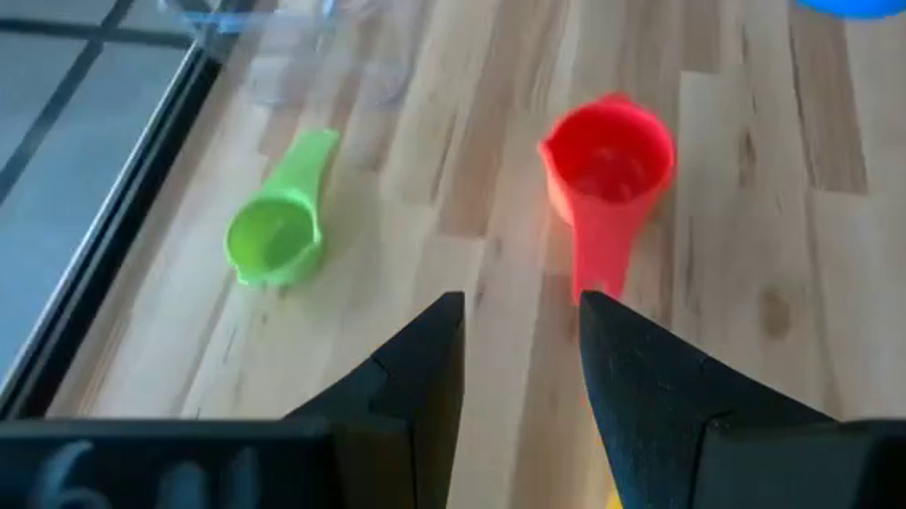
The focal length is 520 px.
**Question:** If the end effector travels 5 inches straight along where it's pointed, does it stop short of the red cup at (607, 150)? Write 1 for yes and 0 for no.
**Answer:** 1

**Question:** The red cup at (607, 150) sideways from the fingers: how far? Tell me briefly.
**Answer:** It's 3.2 inches to the right.

